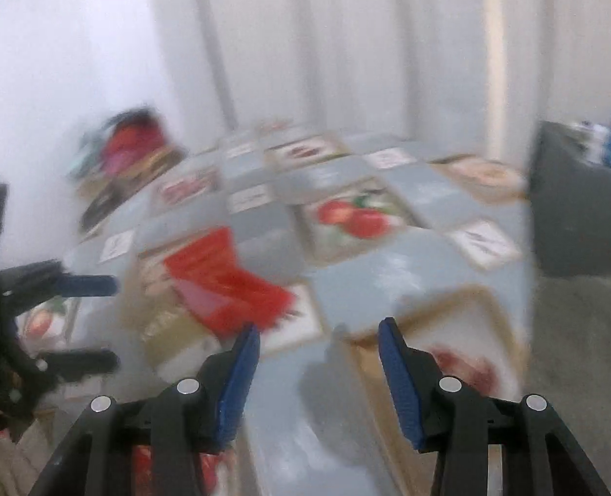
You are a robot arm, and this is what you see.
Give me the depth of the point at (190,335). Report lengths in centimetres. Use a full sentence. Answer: From the viewpoint of this photo, the point at (190,335) is 22.0cm away.
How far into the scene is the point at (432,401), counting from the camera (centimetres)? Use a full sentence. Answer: The point at (432,401) lies at roughly 6.9cm from the camera.
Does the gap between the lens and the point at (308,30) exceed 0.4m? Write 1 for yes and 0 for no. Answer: 1
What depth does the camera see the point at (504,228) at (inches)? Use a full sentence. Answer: The point at (504,228) appears at a camera distance of 9.6in.
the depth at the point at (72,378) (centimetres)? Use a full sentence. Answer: From where the picture was taken, the point at (72,378) is about 11.2cm away.
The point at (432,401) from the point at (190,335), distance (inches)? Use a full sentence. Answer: The distance from the point at (432,401) to the point at (190,335) is 7.8in.
